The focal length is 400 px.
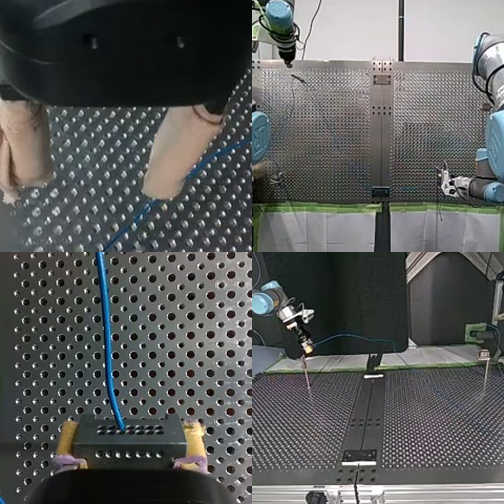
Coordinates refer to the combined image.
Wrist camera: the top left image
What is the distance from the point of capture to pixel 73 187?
411mm

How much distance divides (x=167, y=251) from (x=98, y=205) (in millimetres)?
84

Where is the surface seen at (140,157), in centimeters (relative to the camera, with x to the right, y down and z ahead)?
(1.6, 3.6, 45.9)

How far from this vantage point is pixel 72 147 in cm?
43.7

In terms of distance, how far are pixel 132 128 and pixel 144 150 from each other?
31 millimetres

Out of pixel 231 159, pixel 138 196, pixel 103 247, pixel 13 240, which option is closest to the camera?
pixel 13 240

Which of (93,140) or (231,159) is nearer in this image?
(93,140)

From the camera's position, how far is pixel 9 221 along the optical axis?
1.217 feet

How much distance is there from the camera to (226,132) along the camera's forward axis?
52.5 centimetres

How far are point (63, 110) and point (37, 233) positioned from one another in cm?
14.9

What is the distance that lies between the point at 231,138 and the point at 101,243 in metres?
0.228

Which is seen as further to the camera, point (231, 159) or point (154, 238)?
point (231, 159)

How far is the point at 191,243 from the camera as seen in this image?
427 mm

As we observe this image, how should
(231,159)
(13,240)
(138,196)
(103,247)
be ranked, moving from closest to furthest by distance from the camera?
(13,240) → (103,247) → (138,196) → (231,159)

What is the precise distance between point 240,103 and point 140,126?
160 millimetres

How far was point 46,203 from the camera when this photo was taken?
1.295 ft

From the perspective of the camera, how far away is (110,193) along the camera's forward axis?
0.425 m

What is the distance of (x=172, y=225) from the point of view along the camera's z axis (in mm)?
427

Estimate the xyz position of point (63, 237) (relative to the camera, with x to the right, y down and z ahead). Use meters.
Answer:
(-0.061, 0.109, 0.380)

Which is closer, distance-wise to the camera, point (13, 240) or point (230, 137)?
point (13, 240)

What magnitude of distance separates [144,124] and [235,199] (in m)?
0.135

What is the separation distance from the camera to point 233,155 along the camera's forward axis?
507mm

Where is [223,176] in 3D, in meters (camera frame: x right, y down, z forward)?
(0.115, 0.061, 0.485)
